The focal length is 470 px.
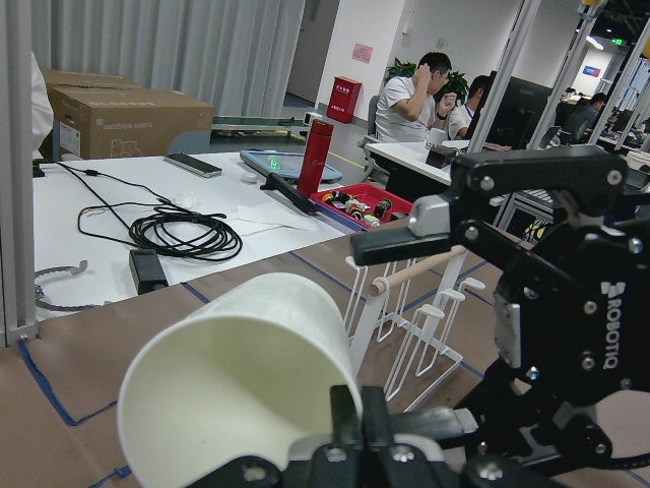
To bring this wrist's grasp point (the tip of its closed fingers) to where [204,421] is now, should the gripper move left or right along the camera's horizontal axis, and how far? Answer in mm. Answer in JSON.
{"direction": "left", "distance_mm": 59}

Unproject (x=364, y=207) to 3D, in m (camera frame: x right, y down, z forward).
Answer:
(0.105, -0.109, 1.352)

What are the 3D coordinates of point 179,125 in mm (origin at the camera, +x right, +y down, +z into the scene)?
(-971, -789, 3088)

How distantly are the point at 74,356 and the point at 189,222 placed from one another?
1.830 ft

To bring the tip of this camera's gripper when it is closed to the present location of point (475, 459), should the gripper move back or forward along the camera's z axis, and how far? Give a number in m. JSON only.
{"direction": "back", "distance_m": 0.048}

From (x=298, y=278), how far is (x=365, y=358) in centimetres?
49.7

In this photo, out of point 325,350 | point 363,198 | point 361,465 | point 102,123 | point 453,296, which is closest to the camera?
point 361,465

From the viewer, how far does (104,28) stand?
3.264 meters

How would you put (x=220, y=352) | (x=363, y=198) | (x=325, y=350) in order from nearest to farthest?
(x=325, y=350)
(x=220, y=352)
(x=363, y=198)

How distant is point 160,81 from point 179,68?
19.5 cm

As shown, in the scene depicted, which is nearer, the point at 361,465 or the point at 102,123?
the point at 361,465

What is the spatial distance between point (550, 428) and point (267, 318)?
14.9 centimetres

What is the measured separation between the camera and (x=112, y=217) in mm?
1001

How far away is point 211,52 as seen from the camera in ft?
13.119

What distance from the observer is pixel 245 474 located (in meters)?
0.103

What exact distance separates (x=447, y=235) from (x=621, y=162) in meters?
0.073

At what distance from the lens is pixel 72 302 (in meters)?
0.729

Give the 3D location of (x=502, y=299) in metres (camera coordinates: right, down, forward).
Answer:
(0.072, 0.022, 0.194)

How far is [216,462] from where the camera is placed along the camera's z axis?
0.170 metres

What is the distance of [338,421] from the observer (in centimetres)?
13.2

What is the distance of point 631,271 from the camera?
0.186 m

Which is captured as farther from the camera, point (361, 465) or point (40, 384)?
point (40, 384)

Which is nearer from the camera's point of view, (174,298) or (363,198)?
(174,298)

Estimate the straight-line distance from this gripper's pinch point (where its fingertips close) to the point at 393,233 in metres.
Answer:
0.069

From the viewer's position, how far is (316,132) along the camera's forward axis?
131.9 cm

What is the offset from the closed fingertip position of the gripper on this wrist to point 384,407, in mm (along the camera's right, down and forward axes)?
(5, -9, -19)

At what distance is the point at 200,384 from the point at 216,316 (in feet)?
0.175
